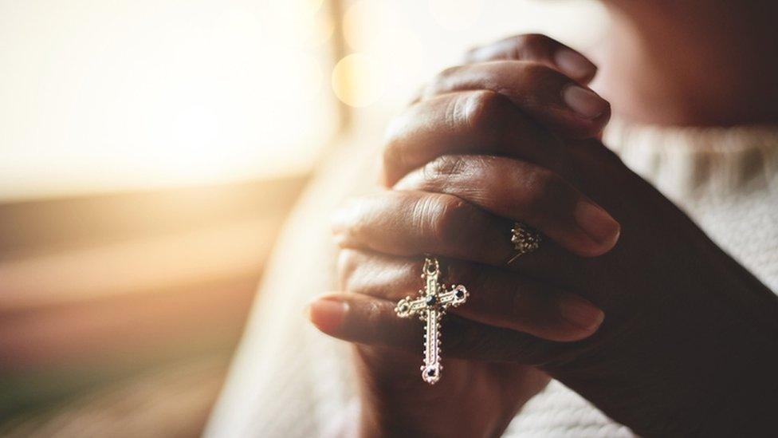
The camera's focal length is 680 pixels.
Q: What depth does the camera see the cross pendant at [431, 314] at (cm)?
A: I'd say 18.5 cm.
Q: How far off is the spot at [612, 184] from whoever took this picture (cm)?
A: About 18.4 cm.
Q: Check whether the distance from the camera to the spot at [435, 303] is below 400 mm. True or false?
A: true
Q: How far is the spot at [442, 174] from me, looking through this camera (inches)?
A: That's 7.3 in.
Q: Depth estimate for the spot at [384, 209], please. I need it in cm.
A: About 19.1 cm.
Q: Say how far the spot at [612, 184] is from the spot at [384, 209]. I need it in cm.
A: I'd say 6.2 cm.
